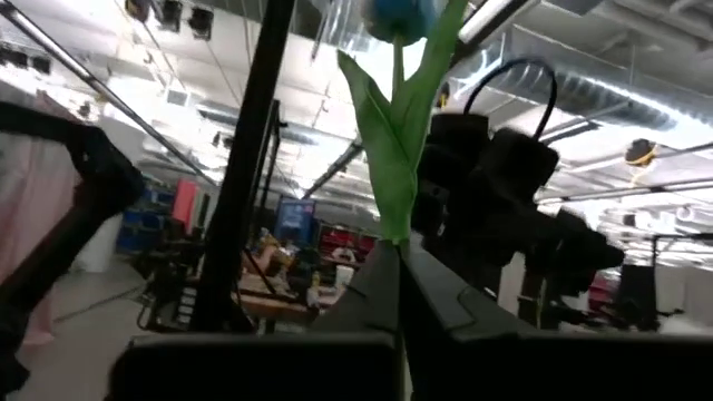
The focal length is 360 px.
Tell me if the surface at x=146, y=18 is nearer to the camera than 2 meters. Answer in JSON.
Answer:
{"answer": false}
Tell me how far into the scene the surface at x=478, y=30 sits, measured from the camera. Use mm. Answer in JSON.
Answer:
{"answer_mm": 1797}
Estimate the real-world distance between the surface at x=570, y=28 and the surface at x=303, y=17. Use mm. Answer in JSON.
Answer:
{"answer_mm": 1910}
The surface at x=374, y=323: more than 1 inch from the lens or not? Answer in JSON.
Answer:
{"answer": true}
